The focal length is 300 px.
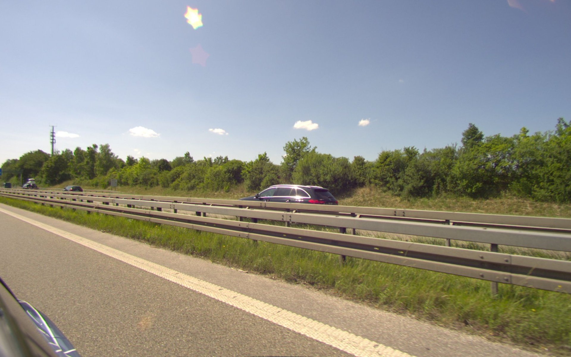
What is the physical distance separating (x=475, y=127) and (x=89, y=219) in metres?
31.7

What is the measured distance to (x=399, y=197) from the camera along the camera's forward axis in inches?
1203

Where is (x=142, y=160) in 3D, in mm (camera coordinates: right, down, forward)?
(-35445, -4145, 76023)

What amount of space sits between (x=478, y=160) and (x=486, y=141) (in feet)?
8.94

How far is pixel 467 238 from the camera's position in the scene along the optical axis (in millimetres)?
3494

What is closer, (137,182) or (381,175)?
(381,175)

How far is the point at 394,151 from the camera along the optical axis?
33.7 meters

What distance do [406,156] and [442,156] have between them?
4064 millimetres

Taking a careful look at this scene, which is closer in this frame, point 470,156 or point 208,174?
point 470,156

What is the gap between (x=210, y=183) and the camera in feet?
172

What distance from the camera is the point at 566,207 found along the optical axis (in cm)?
2197

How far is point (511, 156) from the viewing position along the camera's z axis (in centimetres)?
2609

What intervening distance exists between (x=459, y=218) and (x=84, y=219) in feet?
38.5

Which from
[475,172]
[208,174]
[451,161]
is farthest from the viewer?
[208,174]

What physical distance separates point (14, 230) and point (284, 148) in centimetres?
3446

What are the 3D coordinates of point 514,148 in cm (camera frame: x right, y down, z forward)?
(2047, -244, 2602)

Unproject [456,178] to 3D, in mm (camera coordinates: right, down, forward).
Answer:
(16537, 106, 27964)

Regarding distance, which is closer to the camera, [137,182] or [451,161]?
[451,161]

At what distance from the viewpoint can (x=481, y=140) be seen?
93.3 ft

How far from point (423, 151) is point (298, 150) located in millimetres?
16565

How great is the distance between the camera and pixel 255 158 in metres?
48.6

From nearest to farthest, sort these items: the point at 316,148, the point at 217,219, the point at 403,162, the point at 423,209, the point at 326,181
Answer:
the point at 423,209
the point at 217,219
the point at 403,162
the point at 326,181
the point at 316,148

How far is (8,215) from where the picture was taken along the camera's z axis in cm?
1451
